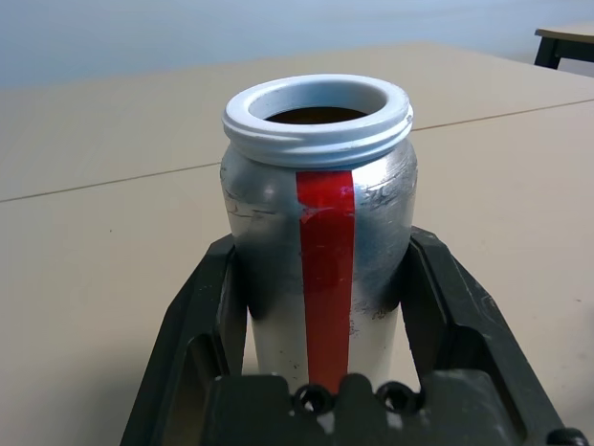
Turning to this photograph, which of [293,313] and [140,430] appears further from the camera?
[293,313]

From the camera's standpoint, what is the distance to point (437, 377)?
6.3 cm

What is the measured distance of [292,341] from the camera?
104 mm

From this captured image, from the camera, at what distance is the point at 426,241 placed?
10.1 cm

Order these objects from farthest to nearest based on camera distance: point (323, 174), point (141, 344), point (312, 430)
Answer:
point (141, 344), point (323, 174), point (312, 430)

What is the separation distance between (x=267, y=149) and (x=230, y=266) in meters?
0.034

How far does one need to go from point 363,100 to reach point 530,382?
7.2 cm

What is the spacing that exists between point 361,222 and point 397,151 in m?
0.018

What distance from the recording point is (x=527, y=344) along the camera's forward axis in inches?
6.82

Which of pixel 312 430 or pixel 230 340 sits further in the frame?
pixel 230 340

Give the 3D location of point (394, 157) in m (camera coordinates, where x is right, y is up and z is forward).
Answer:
(0.021, 0.014, 0.083)

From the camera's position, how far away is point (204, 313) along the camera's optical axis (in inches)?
3.22

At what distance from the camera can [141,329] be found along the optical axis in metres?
0.192

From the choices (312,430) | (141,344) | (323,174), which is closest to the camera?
(312,430)

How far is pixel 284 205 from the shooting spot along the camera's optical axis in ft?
0.266

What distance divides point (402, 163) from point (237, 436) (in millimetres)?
63

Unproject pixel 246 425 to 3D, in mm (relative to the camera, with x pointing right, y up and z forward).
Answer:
(-8, -30, 56)

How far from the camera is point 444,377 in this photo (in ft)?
0.206

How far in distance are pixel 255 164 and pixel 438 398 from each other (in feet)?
0.186

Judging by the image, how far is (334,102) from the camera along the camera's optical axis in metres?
0.104

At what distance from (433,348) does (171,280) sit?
0.172m

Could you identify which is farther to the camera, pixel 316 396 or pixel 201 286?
pixel 201 286

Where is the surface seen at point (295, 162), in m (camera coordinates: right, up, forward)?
(0.000, 0.013, 0.078)
